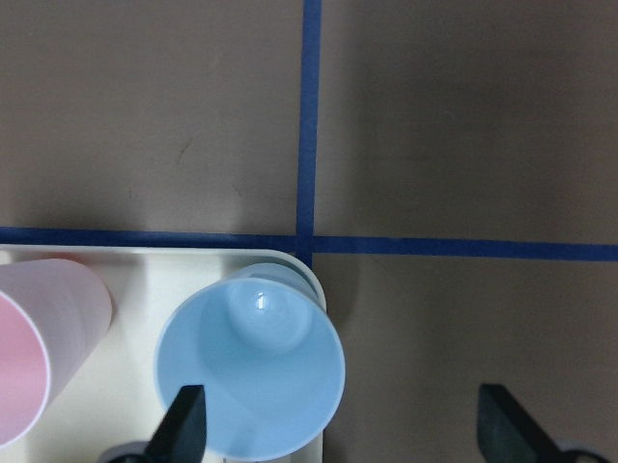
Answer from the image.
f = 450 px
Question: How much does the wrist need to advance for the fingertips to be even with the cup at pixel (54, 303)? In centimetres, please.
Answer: In the pointing direction, the distance still to close between the jaws and the cup at pixel (54, 303) is 4.0cm.

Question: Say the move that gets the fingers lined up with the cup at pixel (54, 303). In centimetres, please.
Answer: Centering the claw on the cup at pixel (54, 303) means moving it 12.7cm to the left and 2.2cm up.

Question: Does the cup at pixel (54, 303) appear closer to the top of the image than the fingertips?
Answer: Yes.

